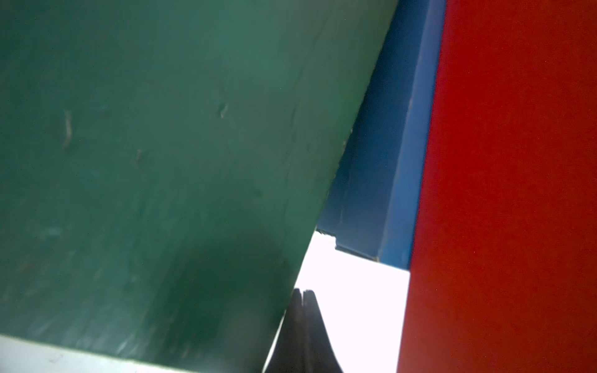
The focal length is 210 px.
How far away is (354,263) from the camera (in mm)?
229

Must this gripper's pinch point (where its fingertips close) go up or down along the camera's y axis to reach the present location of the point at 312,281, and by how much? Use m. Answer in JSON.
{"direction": "down", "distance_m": 0.042}

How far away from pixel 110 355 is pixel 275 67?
0.102 metres

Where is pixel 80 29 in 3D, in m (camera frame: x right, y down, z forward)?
(-0.057, -0.038, 0.054)

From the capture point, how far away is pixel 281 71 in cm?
7.7

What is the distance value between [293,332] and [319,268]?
15.1 centimetres

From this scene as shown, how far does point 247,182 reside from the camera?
0.075 meters

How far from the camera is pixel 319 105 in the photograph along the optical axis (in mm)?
84

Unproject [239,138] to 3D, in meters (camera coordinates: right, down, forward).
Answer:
(-0.021, -0.015, 0.073)

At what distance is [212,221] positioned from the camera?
0.072 m

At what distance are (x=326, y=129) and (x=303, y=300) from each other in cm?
6.6

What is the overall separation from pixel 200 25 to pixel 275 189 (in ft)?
0.180

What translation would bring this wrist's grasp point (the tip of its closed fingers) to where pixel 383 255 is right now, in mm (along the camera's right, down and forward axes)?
(41, -17, 6)

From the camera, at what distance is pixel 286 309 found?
80 mm

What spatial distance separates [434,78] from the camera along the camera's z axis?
4.60 inches

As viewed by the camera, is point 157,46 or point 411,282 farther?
point 411,282

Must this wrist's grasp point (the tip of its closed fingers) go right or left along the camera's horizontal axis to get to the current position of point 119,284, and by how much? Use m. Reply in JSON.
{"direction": "left", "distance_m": 0.055}

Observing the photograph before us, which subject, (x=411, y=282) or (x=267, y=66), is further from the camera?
(x=411, y=282)

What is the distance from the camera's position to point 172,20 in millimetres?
62

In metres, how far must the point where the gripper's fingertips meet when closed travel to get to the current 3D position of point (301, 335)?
0.028

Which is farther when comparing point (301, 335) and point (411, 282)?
point (411, 282)

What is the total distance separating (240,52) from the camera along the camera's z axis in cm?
7.1

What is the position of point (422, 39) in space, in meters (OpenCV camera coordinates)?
(0.067, -0.073, 0.113)

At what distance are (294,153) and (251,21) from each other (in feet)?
0.147

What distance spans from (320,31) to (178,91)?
0.057 meters
